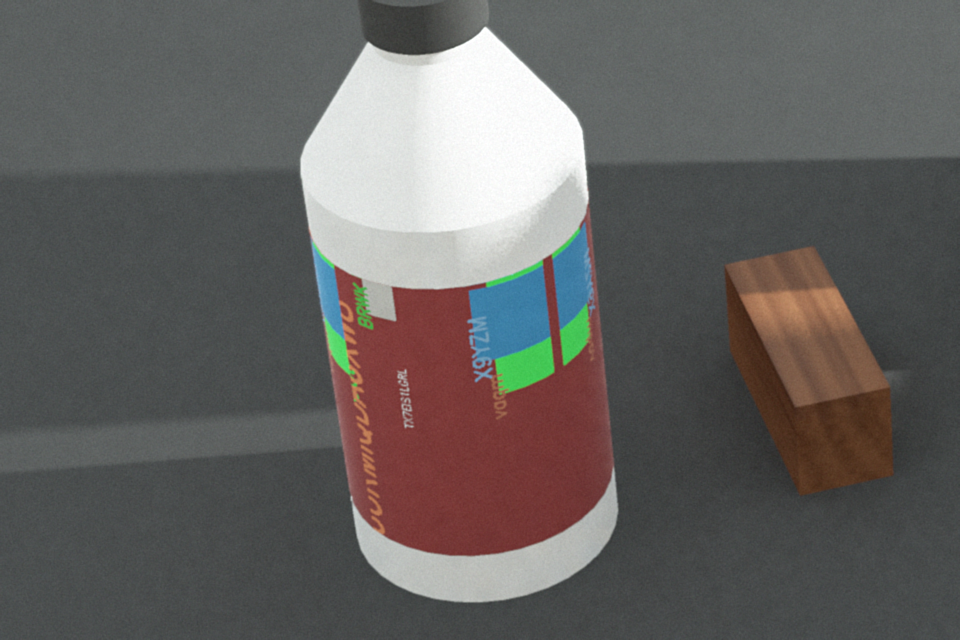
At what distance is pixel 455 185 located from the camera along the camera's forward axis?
2.581ft

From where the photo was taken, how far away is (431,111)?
78.6 cm

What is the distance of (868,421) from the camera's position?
0.865 m

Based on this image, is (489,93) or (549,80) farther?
(549,80)

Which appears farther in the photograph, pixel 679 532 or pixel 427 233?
pixel 679 532

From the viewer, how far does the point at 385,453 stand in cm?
83.4

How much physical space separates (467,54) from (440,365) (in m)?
0.076

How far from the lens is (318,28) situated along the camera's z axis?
1087mm

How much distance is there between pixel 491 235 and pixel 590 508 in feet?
0.312

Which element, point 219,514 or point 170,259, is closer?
point 219,514

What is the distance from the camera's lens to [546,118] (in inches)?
31.55

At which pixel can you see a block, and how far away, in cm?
(809, 371), 86.9 cm

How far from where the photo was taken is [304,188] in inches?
31.96

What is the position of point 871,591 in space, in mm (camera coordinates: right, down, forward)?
(97, 67, 842)

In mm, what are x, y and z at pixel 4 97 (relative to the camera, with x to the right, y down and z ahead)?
(-149, -70, 1072)

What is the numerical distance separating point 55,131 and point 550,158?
0.295 m

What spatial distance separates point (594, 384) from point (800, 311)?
0.078 meters

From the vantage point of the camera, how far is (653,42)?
1060 mm
